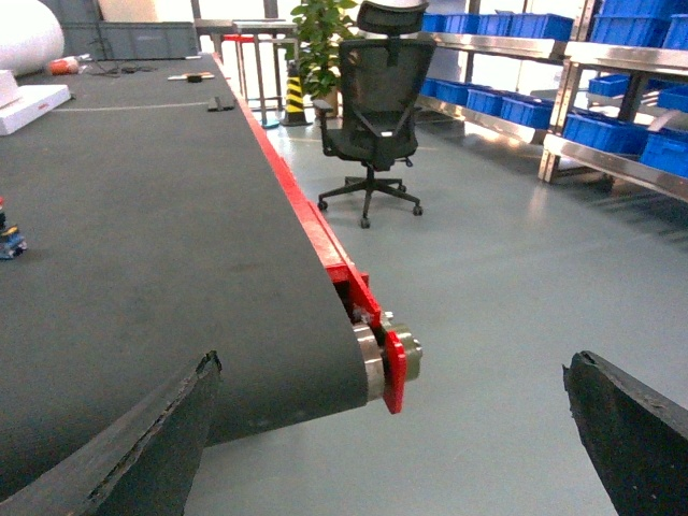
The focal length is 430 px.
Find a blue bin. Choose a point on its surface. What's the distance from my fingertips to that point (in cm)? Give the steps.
Where the fingertips would meet: at (390, 365), depth ≈ 10.1 cm
Blue bin: at (629, 31), depth ≈ 225.7 cm
Ahead = object depth - fingertip depth = 225.7 - 10.1 = 215.6 cm
Right of the fingertips ≈ 144.8 cm
Down from the fingertips ≈ -126.3 cm
Total distance = √(ahead² + right² + down²) = √(215.6² + 144.8² + (-126.3)²) = 288.8 cm
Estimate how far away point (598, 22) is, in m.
2.42
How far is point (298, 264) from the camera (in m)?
0.57
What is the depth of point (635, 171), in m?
2.34
